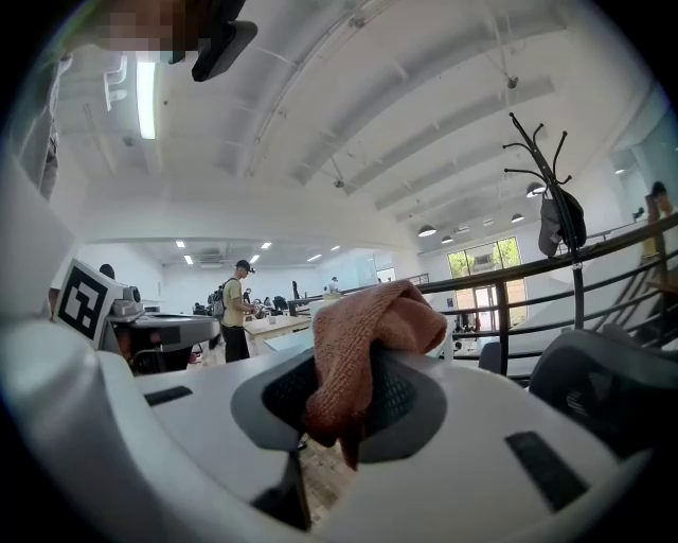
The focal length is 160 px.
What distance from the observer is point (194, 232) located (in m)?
2.039

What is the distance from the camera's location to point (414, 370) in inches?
2.41

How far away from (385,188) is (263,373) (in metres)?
5.089

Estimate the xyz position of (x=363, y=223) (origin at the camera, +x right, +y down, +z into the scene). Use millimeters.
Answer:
(648, -1342, 4785)

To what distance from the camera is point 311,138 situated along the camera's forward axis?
2.435m

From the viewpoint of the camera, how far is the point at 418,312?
0.316 ft

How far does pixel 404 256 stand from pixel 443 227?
2.009m

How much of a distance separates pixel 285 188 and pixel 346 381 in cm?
396.3

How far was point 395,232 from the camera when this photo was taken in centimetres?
574.4

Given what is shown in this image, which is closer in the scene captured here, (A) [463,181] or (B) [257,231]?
(B) [257,231]

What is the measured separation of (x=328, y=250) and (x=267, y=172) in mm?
3734

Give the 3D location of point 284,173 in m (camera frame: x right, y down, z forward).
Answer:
(-1.302, -2.095, 3.181)

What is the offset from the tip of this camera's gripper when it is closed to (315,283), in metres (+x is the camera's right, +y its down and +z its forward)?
(-1.095, 0.610, 6.241)

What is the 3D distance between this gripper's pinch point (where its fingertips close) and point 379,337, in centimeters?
3.8

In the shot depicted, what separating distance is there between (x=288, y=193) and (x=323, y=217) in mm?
1011

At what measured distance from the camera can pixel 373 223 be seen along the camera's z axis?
509.5cm

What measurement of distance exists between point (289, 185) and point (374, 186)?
232.6 centimetres

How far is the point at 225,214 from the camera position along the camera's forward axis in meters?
2.428

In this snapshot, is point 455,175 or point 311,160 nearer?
point 311,160

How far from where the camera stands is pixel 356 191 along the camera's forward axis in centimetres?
428.2

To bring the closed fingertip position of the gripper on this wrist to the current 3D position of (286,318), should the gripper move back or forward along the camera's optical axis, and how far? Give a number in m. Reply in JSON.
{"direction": "forward", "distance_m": 2.258}

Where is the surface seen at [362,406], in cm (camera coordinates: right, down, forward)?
(1.1, 7.7, 7.2)

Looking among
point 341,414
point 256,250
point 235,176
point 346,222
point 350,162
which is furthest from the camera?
point 256,250

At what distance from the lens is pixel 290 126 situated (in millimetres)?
2082

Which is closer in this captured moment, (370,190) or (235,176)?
(235,176)

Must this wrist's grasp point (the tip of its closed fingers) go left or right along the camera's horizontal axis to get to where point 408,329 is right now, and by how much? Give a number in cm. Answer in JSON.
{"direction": "right", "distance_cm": 4.8}

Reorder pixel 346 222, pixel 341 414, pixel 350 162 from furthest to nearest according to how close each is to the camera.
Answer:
pixel 346 222 → pixel 350 162 → pixel 341 414
